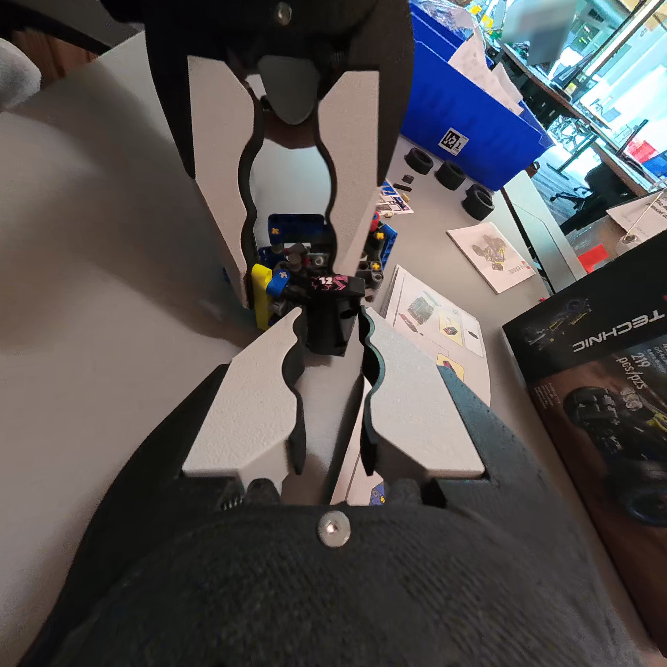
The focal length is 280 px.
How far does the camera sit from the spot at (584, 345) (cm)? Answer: 23.4 centimetres
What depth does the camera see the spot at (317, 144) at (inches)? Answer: 4.9 inches
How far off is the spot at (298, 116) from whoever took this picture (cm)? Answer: 14.5 centimetres
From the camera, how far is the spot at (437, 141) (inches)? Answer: 18.8 inches
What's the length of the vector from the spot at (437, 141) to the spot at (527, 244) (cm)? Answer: 23.3 centimetres
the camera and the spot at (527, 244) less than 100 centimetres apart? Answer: yep
